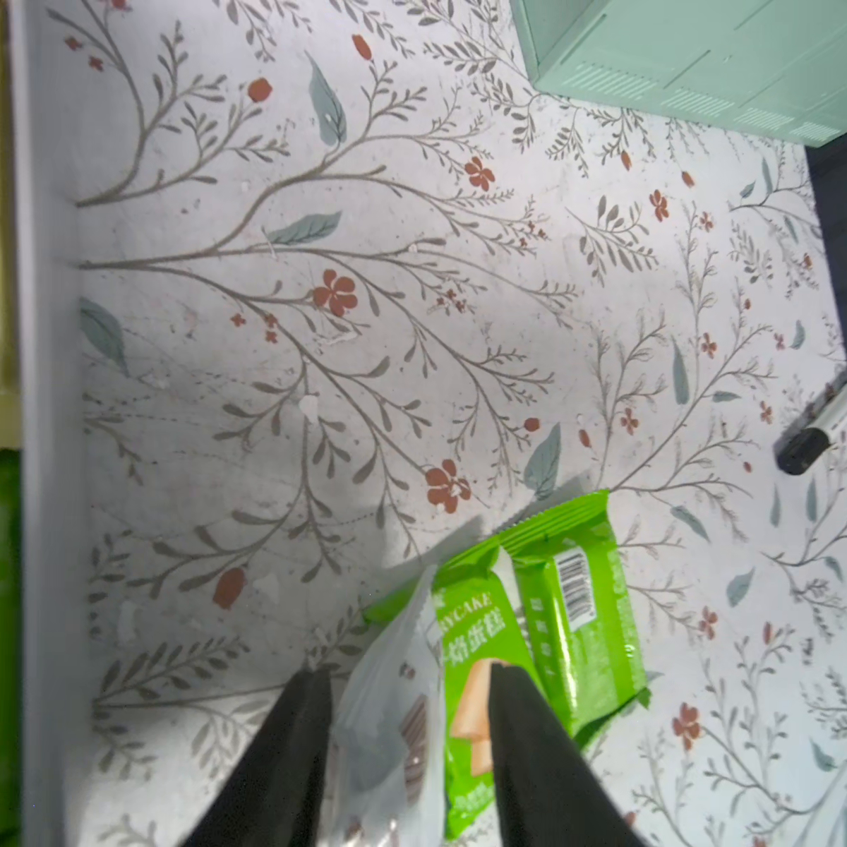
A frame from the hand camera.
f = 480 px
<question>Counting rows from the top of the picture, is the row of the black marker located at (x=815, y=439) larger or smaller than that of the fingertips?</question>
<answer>smaller</answer>
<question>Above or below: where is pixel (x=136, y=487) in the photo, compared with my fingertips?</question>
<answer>above</answer>
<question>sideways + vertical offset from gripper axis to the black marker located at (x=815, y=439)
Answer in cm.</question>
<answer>25.3cm to the right; 5.1cm down</answer>
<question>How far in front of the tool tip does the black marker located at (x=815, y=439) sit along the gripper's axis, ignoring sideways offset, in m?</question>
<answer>0.192m</answer>
